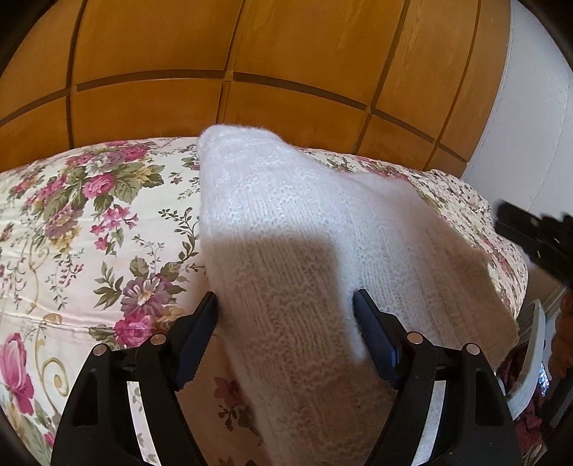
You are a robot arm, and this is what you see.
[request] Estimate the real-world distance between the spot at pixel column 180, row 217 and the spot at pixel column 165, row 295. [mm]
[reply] 94
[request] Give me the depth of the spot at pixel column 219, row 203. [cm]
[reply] 12.9
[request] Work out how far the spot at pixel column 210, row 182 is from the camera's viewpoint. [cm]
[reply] 14.4
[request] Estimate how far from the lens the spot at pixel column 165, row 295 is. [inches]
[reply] 5.5
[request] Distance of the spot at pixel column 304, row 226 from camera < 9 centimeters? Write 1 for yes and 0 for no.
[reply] 0
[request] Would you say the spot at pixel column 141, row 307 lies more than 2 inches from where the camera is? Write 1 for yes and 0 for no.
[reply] 1
